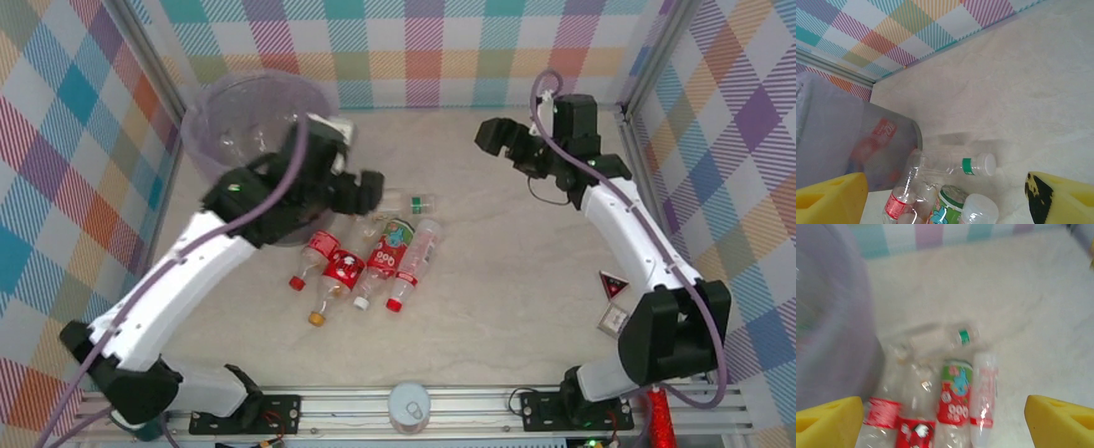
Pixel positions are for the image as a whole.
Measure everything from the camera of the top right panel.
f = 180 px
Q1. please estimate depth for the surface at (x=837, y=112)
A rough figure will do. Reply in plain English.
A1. The depth is 0.34 metres.

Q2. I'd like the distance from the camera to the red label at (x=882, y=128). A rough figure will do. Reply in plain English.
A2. It's roughly 0.42 metres from the lens.

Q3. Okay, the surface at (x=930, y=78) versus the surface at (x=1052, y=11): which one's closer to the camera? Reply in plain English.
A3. It looks like the surface at (x=1052, y=11) is nearer.

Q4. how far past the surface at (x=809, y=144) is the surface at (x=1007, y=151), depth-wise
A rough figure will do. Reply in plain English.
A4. Estimated 0.05 metres.

